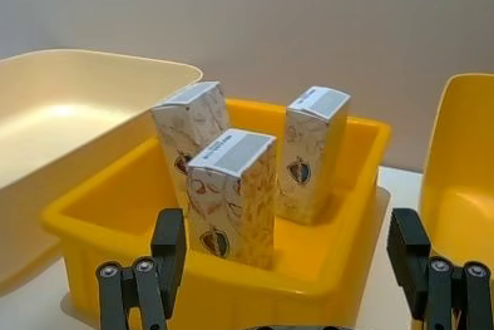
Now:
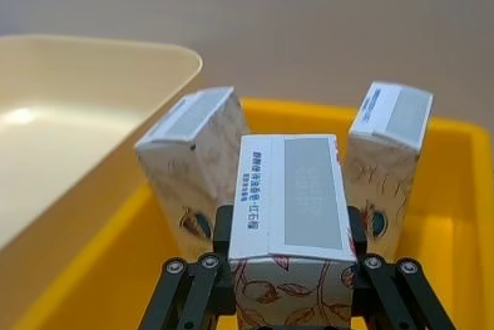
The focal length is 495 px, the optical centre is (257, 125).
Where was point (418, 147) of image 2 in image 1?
[328, 118]
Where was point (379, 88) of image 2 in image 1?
[315, 89]
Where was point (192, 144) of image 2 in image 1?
[187, 106]
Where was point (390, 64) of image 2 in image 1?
[338, 85]
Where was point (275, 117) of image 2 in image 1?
[249, 111]
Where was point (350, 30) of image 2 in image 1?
[311, 58]
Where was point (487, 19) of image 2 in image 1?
[403, 55]
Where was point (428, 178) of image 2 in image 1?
[352, 160]
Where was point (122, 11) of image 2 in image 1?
[148, 36]
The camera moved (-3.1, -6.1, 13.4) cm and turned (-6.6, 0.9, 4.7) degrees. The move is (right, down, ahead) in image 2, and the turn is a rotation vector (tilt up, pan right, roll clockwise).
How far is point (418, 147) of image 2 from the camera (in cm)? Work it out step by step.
Match in image 1: (328, 118)
Lens distortion: small
With the camera's turn undone = (328, 118) rotated by (6.6, -0.9, -4.7) degrees = (318, 55)
Shift in x = 318 − 418 = -100 px
Pixels from centre = 318 − 257 = 61 px
Depth = (focal length × move right − pixels from centre × move ahead) / shift = (495 × (-3.1) − 61 × 13.4) / (-100) = (-1534.5 − 817.4) / (-100) = -2351.9 / (-100) = 23.5 cm
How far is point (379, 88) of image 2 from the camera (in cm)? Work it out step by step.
Match in image 1: (315, 89)
Lens distortion: small
With the camera's turn undone = (315, 89) rotated by (6.6, -0.9, -4.7) degrees = (302, 27)
Shift in x = 302 − 379 = -77 px
Pixels from centre = 302 − 257 = 45 px
Depth = (focal length × move right − pixels from centre × move ahead) / shift = (495 × (-3.1) − 45 × 13.4) / (-77) = (-1534.5 − 603) / (-77) = -2137.5 / (-77) = 27.8 cm
